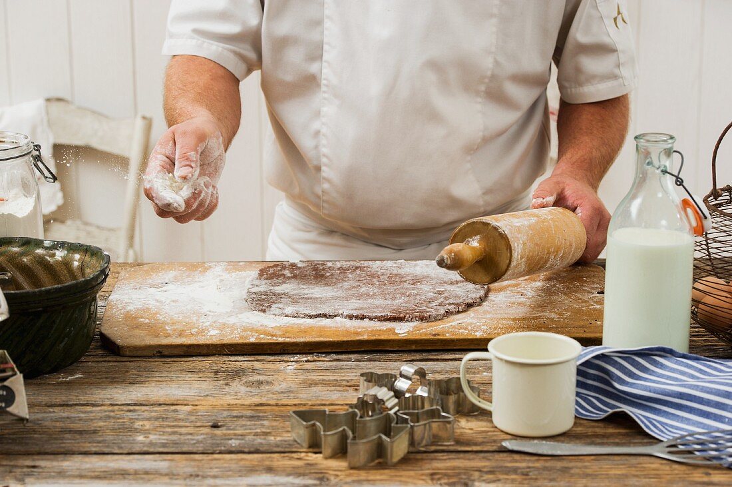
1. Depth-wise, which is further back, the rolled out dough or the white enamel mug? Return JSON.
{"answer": "rolled out dough"}
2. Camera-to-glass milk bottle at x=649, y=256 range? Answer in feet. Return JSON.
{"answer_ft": 4}
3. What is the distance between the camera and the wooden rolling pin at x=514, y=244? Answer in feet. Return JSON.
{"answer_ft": 4}
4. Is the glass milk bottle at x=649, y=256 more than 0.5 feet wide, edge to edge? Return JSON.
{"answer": false}
